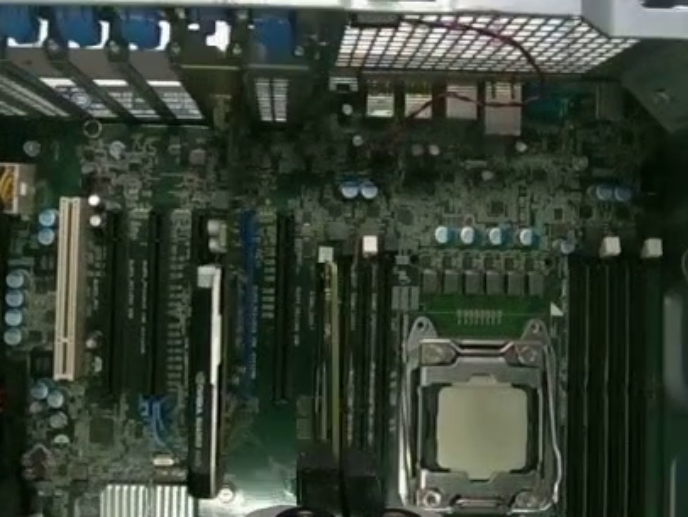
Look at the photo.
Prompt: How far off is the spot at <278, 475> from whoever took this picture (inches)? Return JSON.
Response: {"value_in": 12.9}

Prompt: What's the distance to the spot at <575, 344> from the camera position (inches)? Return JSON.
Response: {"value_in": 13.4}

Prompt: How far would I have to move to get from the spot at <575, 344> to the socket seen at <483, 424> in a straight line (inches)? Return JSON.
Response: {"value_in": 2.4}

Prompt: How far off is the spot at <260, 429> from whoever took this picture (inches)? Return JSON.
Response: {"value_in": 12.9}

